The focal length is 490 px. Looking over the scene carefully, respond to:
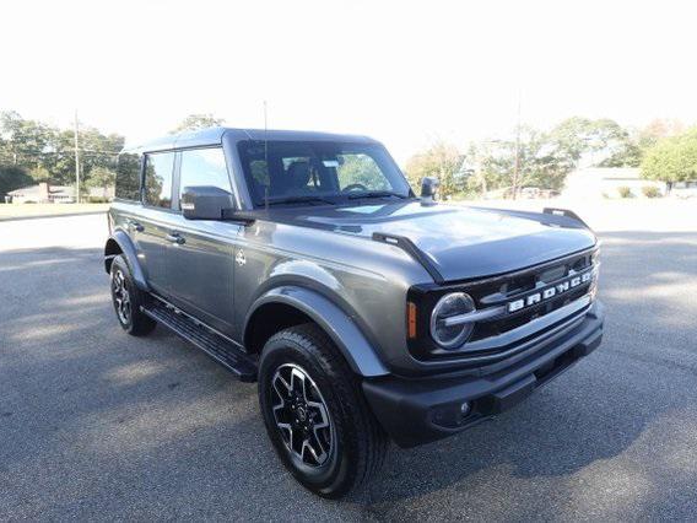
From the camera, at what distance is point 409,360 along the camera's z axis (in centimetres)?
210

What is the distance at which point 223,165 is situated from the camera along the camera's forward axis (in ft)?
11.0

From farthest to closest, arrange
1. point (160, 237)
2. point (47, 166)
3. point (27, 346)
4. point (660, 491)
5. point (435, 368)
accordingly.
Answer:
1. point (47, 166)
2. point (27, 346)
3. point (160, 237)
4. point (660, 491)
5. point (435, 368)

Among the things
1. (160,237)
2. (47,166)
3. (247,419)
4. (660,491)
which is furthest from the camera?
(47,166)

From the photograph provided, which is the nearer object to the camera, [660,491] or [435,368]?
[435,368]

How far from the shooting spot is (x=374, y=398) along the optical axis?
215 centimetres

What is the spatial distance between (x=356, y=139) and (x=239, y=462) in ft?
8.62

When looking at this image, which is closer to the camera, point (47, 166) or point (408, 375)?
point (408, 375)

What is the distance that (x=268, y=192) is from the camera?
3.25 metres

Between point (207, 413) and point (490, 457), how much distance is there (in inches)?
74.4

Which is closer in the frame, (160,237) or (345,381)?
(345,381)

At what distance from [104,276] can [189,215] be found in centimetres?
614

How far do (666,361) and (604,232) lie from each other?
988cm

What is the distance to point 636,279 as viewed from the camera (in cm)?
743

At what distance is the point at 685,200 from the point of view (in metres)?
29.9

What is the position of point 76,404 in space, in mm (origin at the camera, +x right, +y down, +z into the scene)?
(-2004, 1053, 3534)

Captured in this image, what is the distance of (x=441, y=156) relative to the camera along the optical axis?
65.4 meters

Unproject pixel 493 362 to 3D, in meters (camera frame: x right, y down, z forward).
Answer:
(0.67, 0.47, 2.29)

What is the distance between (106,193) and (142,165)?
2896 inches

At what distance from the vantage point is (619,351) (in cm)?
450

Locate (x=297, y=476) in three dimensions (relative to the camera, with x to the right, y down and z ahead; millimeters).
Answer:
(-275, 1158, 2618)

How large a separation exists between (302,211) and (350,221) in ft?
1.45

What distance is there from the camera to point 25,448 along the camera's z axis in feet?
9.68
